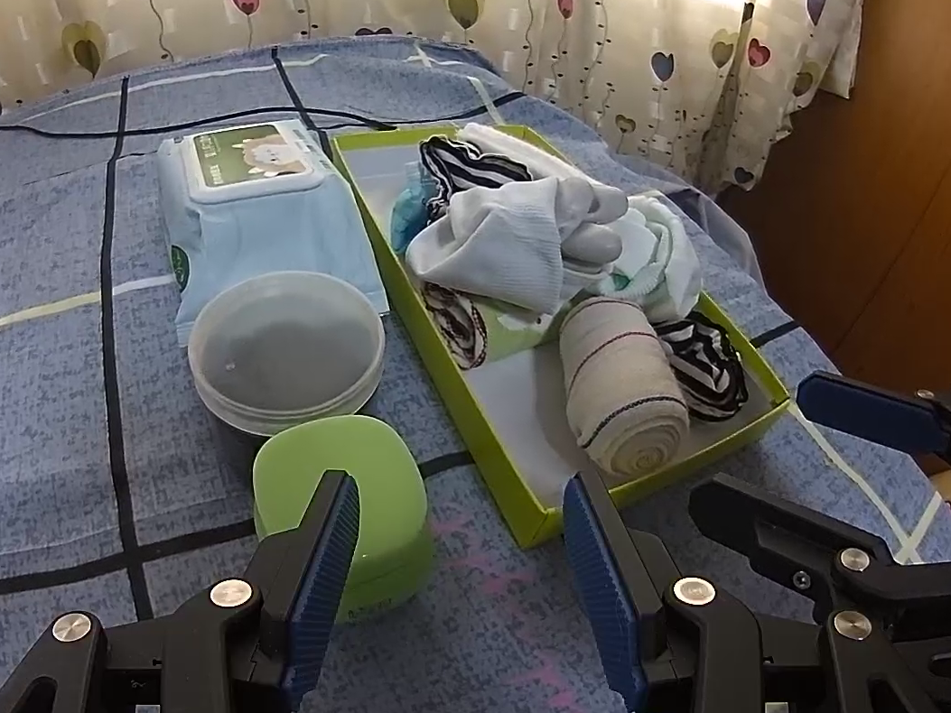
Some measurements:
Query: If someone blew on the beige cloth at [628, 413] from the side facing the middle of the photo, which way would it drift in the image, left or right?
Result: right
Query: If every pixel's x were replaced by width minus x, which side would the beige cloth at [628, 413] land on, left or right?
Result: left
